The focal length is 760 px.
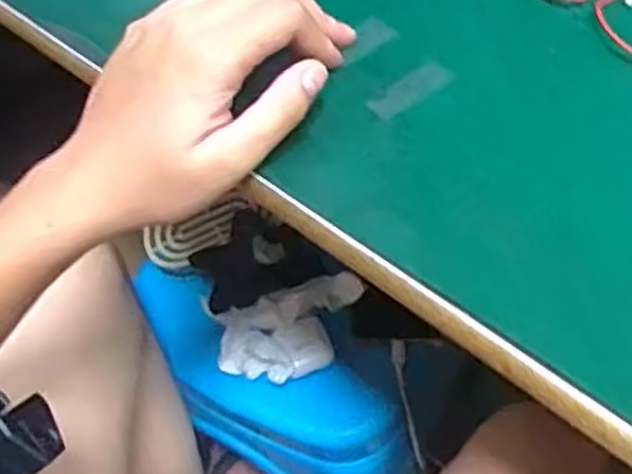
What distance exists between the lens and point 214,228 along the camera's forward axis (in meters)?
0.656

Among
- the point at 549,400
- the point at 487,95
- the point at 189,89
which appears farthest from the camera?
the point at 487,95

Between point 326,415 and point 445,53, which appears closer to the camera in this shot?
point 445,53

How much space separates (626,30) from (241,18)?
0.577ft

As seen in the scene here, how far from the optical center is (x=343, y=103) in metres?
0.324

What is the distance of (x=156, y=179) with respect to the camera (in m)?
0.289

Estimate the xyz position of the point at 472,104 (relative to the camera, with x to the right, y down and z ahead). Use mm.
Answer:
(67, -57, 319)

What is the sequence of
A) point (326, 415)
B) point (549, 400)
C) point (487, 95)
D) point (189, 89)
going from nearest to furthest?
point (549, 400)
point (189, 89)
point (487, 95)
point (326, 415)

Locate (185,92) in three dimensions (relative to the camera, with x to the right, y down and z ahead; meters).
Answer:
(-0.048, -0.054, 0.283)

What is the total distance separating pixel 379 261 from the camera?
0.912 ft

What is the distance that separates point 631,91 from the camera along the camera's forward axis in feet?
1.043

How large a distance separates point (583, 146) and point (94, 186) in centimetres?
19.5

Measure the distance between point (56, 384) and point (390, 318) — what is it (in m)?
0.257

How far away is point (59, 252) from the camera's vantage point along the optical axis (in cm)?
30.7

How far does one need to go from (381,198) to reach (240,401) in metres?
0.371

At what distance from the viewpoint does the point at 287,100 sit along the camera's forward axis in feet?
0.958

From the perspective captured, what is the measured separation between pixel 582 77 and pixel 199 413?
0.449 meters

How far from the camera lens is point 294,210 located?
0.295 meters

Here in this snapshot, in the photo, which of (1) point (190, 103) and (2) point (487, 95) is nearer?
(1) point (190, 103)

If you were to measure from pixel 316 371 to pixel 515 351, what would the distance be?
0.362m

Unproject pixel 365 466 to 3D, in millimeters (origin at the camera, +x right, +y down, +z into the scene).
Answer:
(40, 180, 613)

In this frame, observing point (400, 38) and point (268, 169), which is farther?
point (400, 38)

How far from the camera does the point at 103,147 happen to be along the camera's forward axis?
0.294m
